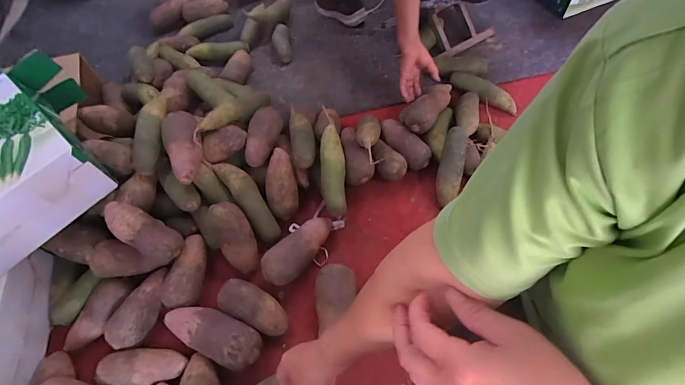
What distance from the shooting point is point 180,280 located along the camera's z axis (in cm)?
71.8

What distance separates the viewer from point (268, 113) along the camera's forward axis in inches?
34.19

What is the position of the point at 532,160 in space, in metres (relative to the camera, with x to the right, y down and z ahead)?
(0.107, -0.018, 0.205)

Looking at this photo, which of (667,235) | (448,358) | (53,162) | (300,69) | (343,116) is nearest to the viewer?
(667,235)

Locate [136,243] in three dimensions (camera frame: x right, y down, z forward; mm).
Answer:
(-402, 101, 708)

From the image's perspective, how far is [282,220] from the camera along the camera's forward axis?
834 millimetres

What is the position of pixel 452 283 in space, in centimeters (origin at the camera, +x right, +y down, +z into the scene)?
(8.5, 7.1, 28.1)

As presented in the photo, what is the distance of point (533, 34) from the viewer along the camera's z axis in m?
1.153

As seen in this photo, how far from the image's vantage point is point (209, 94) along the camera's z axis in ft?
3.070

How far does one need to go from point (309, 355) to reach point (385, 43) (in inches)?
40.01

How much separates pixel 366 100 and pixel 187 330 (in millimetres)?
732

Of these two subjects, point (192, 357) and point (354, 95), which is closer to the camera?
point (192, 357)

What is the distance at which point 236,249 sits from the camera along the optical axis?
0.756 m

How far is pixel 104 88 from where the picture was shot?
1.073m

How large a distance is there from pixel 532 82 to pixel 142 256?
3.602ft

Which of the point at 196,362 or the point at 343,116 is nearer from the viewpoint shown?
the point at 196,362

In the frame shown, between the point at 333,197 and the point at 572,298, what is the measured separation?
0.586 m

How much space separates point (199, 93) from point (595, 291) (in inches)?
37.76

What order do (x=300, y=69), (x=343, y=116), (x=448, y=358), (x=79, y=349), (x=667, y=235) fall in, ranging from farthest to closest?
(x=300, y=69)
(x=343, y=116)
(x=79, y=349)
(x=448, y=358)
(x=667, y=235)

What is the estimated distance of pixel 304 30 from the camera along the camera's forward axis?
1225 millimetres

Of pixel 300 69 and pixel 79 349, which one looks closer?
pixel 79 349

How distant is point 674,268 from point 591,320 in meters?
0.063

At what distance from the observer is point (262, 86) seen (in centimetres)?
113.4
